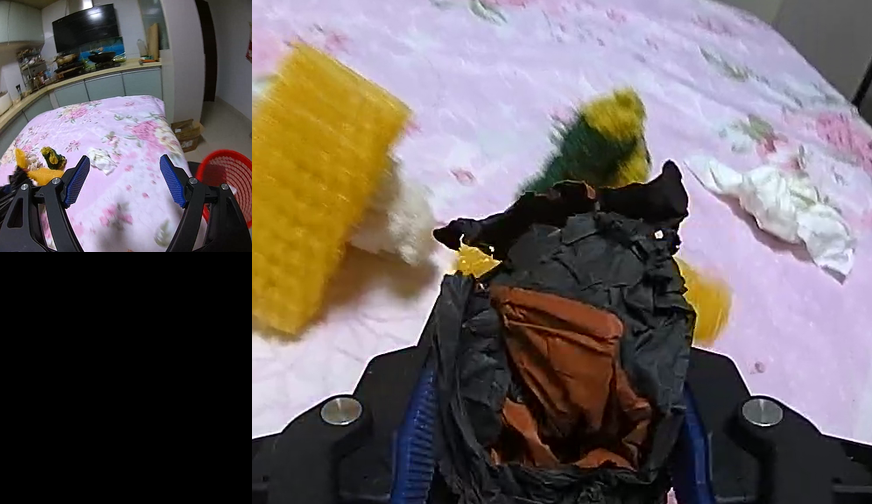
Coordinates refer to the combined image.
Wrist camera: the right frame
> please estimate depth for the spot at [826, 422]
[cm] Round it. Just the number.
17
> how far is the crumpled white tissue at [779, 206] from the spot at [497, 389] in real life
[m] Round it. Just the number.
0.18
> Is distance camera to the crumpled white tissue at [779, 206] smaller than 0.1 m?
no
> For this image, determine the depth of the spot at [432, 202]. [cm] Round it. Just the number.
21
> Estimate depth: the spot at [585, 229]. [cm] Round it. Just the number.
10
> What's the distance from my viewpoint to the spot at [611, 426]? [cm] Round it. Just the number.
9
